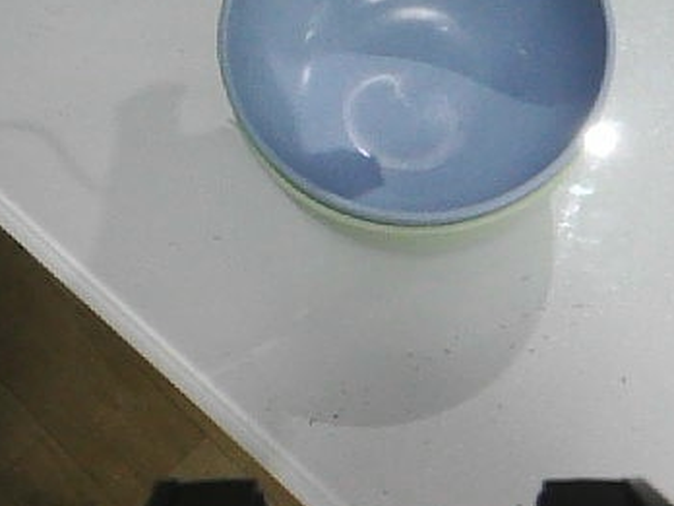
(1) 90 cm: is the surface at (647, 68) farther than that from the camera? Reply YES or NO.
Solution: NO
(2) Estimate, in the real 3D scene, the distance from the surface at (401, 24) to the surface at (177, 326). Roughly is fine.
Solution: About 15 cm, straight-line.
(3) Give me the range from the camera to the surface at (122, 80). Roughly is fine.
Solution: I'd estimate 42 cm.
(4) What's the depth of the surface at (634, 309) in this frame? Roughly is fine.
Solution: 36 cm.
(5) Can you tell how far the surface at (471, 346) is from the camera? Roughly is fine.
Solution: Around 36 cm.
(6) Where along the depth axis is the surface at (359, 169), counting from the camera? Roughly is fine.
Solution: Looks like 37 cm.
